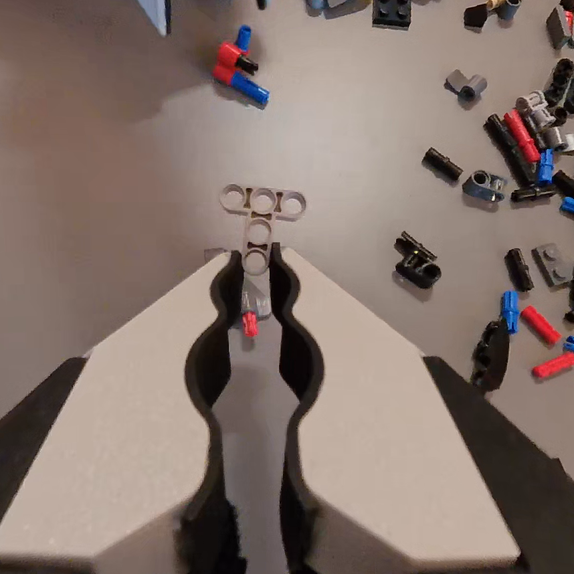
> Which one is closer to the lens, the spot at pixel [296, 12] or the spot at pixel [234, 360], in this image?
Of the spot at pixel [234, 360] and the spot at pixel [296, 12], the one nearer the lens is the spot at pixel [234, 360].
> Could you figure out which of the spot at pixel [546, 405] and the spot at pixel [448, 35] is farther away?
When the spot at pixel [546, 405] and the spot at pixel [448, 35] are compared by camera distance, the farther is the spot at pixel [448, 35].
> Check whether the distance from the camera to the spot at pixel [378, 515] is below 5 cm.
No.
